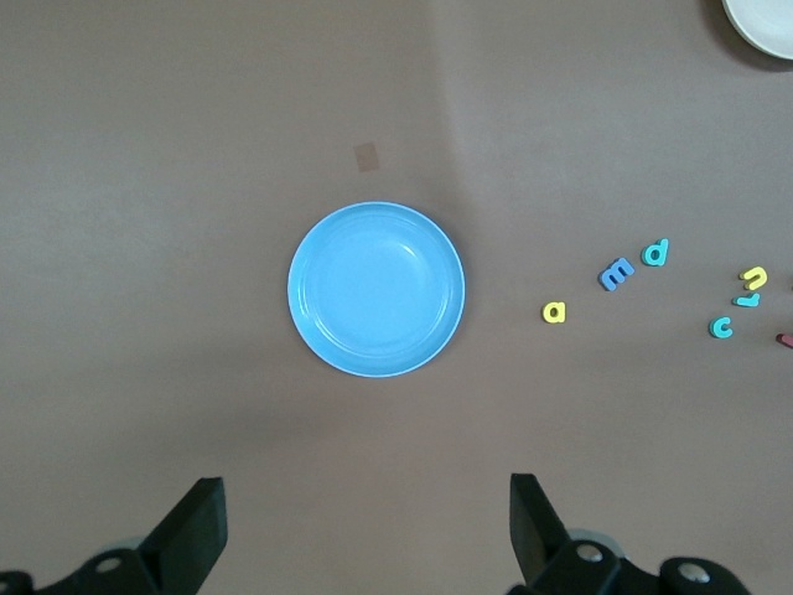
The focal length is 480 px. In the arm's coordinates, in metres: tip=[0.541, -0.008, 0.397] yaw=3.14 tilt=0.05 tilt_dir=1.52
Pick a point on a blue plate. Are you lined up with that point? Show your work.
Blue plate: pixel (376, 290)
Where the gripper would land: (392, 308)
Error right in the picture: about -0.019 m
Error up in the picture: about 0.021 m
Picture right, in the arm's axes = (cos(yaw), sin(yaw)) = (cos(3.14), sin(3.14)) = (-1.000, 0.002)
Picture up, in the arm's axes = (-sin(yaw), cos(yaw)) = (-0.002, -1.000)
Move = error right * picture right + error up * picture up = -0.019 * (-1.000, 0.002) + 0.021 * (-0.002, -1.000) = (0.019, -0.021) m
Target = tip + move = (0.541, -0.008) + (0.019, -0.021) = (0.560, -0.029) m
Distance to move = sqrt(0.019^2 + (-0.021)^2) = 0.028 m
Lined up (within 0.02 m)? 0.028 >= 0.02, so no
